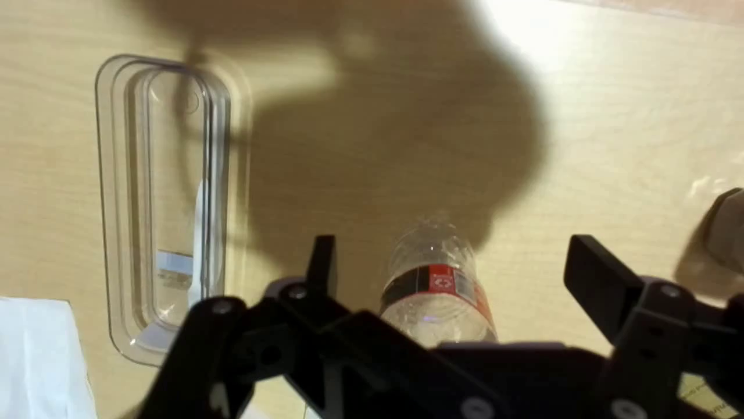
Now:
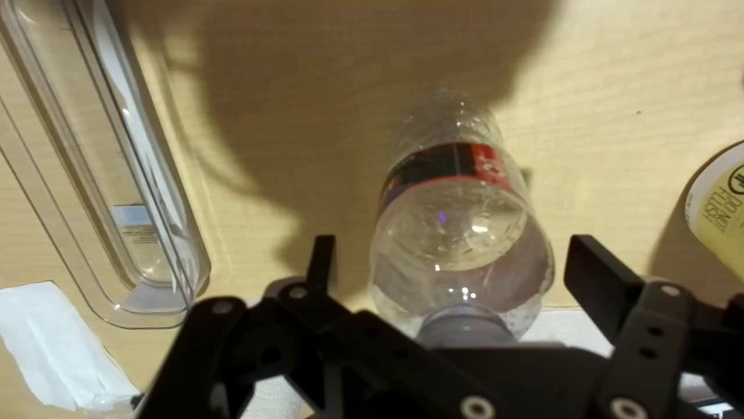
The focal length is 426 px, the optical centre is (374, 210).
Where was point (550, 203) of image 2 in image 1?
[520, 333]
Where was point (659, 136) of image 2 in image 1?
hidden
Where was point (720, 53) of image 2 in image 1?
[657, 252]
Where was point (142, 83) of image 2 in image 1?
[226, 164]
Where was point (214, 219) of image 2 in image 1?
[241, 281]
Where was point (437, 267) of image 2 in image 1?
hidden
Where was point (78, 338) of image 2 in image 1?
[66, 360]
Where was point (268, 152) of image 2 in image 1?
[307, 239]
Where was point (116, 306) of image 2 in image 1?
[132, 340]
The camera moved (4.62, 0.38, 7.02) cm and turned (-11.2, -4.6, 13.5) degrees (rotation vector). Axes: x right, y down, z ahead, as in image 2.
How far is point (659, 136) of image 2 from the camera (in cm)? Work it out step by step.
In image 1: hidden, so can't triangulate
Depth ≈ 27.6 cm
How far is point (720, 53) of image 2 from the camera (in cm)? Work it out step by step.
In image 1: (657, 252)
Lens distortion: small
Without the rotation = (657, 252) rotated by (11.2, 4.6, -13.5) degrees = (706, 92)
Shift in y = 92 - 53 = 39 px
Pixels from centre = 92 - 210 = -118 px
Depth = (focal length · move down - pixels from centre · move ahead) / shift = (426 · 0.38 - (-118) · 7.02) / 39 = (161.88 - (-828.36)) / 39 = 990.24 / 39 = 25.4 cm
